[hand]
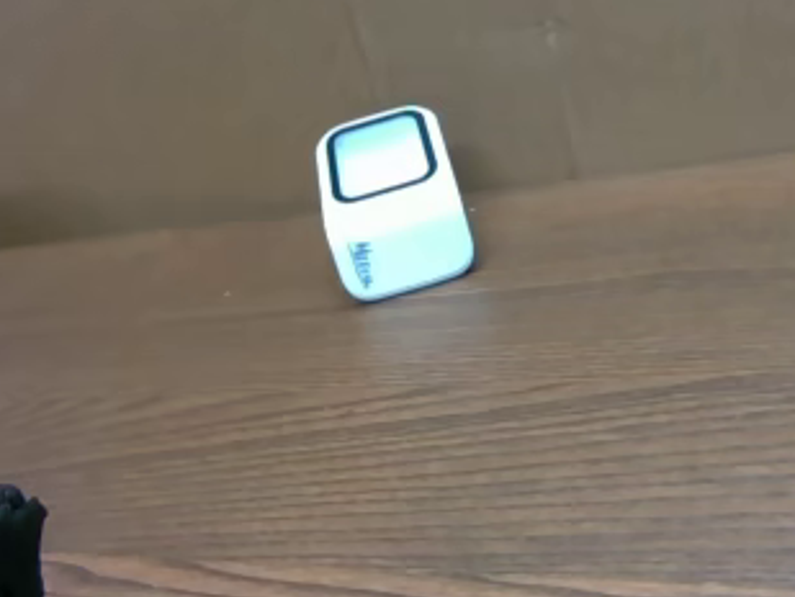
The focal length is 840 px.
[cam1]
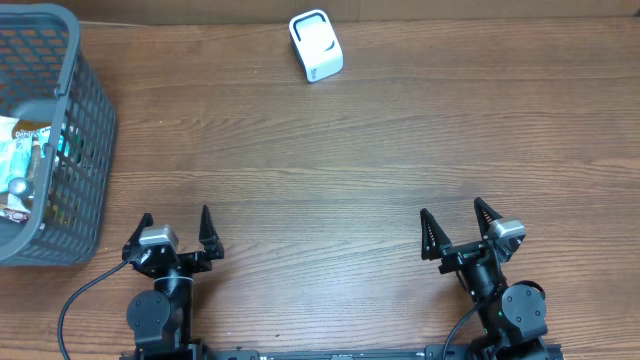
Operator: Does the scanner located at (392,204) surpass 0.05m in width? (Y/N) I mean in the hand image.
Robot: Y
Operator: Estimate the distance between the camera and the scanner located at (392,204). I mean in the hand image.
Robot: The scanner located at (392,204) appears at a camera distance of 0.534m.
